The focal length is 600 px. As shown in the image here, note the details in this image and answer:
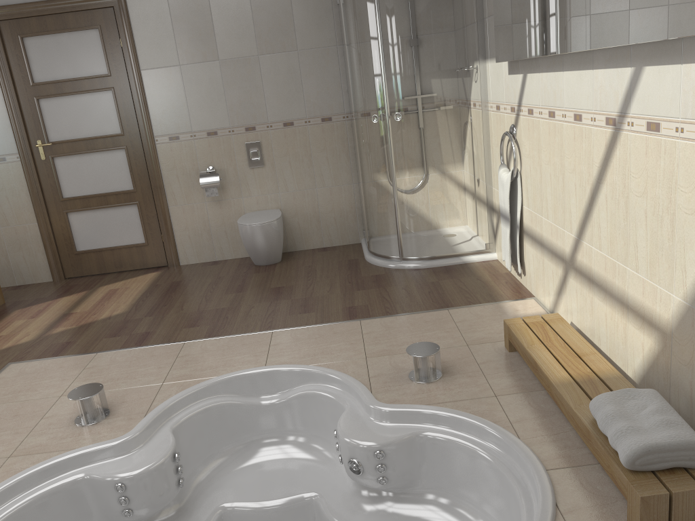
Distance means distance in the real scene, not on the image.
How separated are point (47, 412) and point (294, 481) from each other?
119 cm

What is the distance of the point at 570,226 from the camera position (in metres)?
2.78

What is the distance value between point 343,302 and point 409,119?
50.2 inches

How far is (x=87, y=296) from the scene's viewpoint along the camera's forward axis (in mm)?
4502

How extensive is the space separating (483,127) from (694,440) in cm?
267

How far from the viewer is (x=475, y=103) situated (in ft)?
12.8

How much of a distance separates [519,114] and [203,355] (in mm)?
2158

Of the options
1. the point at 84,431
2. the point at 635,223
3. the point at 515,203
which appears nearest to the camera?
the point at 635,223

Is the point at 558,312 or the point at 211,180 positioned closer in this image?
the point at 558,312

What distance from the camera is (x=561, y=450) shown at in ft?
6.77

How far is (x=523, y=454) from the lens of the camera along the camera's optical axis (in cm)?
204

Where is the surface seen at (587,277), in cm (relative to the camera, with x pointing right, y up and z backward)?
(106, -8, -265)

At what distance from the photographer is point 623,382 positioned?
2176 millimetres

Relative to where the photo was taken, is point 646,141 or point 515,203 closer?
point 646,141

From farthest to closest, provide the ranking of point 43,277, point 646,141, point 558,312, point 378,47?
point 43,277
point 378,47
point 558,312
point 646,141

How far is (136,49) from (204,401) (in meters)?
3.00

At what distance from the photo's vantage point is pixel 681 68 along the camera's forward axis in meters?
1.77

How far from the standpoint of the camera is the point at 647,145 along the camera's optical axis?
79.3 inches

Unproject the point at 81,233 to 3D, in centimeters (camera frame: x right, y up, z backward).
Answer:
(-220, 23, -496)

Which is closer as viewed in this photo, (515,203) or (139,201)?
(515,203)

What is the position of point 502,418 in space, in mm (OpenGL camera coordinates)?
(592, -603, -2299)

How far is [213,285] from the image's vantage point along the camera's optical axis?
4373mm

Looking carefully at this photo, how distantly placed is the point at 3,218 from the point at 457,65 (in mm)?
3752
